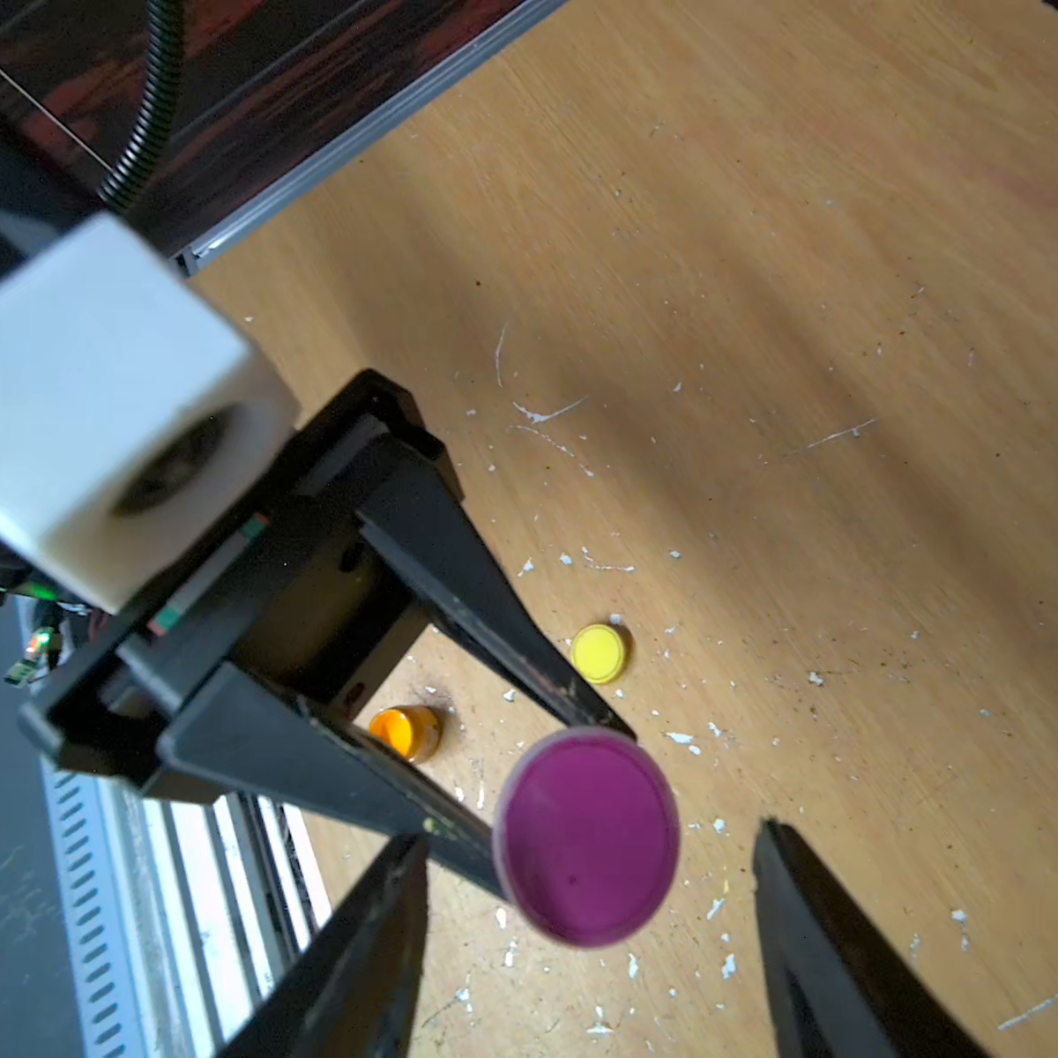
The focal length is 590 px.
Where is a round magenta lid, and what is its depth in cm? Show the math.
Position in the image: (586, 813)
Opposite edges: (496, 814), (678, 860)
Size in the image = sqrt((678 - 496)^2 + (860 - 814)^2) = 188 px
Real size: about 3.2 cm
Depth = focal length * real size / size in the image = 590 * 3.2 / 188 = 10.0 cm
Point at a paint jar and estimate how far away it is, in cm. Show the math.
Position in the image: (410, 729)
Opposite edges: (384, 710), (438, 748)
Size in the image = sqrt((438 - 384)^2 + (748 - 710)^2) = 66 px
Real size: about 3.9 cm
Depth = focal length * real size / size in the image = 590 * 3.9 / 66 = 34.9 cm
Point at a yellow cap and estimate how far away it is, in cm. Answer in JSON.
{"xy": [598, 644], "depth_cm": 35.3}
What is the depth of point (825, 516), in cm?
35.0
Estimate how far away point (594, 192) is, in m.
0.460
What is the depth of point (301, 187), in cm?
55.5
